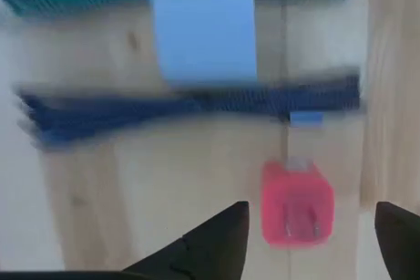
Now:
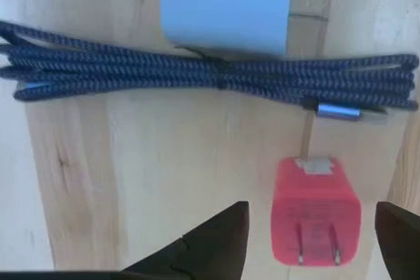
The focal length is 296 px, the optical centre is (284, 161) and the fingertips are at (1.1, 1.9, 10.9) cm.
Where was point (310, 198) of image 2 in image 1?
[292, 188]
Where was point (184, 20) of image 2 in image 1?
[178, 67]
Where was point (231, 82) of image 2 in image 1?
[218, 109]
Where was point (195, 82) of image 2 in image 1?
[188, 114]
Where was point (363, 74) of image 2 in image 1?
[320, 87]
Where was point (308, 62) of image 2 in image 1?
[276, 87]
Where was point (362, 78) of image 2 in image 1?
[319, 90]
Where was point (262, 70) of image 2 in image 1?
[242, 97]
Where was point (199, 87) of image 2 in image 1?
[191, 117]
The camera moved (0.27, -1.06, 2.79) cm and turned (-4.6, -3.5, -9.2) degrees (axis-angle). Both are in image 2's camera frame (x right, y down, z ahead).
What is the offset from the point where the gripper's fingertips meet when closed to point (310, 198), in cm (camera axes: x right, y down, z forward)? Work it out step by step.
In image 1: (292, 188)
Lens distortion: small
Without the rotation = (292, 188) rotated by (4.6, 3.5, 9.2) degrees = (307, 167)
Parallax in y = 167 - 198 = -31 px
Pixels from centre = 167 - 161 = 6 px
Depth = (focal length × move down - pixels from centre × move ahead) / parallax = (296 × (-1.06) - 6 × 2.79) / (-31) = (-313.76 - 16.74) / (-31) = -330.5 / (-31) = 10.7 cm
Right of the camera = (x - centre x) × depth / focal length = (310 - 284) × 10.7 / 296 = 0.9 cm
Down from the camera = (y - centre y) × depth / focal length = (198 - 161) × 10.7 / 296 = 1.3 cm
Offset = (right, down, depth) - fingertips = (0.9, 1.3, 10.7) - (1.1, 1.9, 10.9) = (-0.2, -0.6, -0.2) cm
Would the fingertips close on that exact spot? yes
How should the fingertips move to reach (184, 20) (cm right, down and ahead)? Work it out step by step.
In image 1: (178, 67)
Lens distortion: small
Without the rotation = (178, 67) rotated by (4.6, 3.5, 9.2) degrees = (213, 27)
Parallax in x = 213 - 184 = 29 px
Pixels from centre = 213 - 284 = -71 px
Depth = (focal length × move right - pixels from centre × move ahead) / parallax = (296 × 0.27 - (-71) × 2.79) / 29 = (79.92 - (-198.09)) / 29 = 278.01 / 29 = 9.6 cm
Right of the camera = (x - centre x) × depth / focal length = (184 - 284) × 9.6 / 296 = -3.2 cm
Down from the camera = (y - centre y) × depth / focal length = (20 - 161) × 9.6 / 296 = -4.6 cm
Offset = (right, down, depth) - fingertips = (-3.2, -4.6, 9.6) - (1.1, 1.9, 10.9) = (-4.3, -6.5, -1.3) cm
Would the fingertips close on that exact spot? no
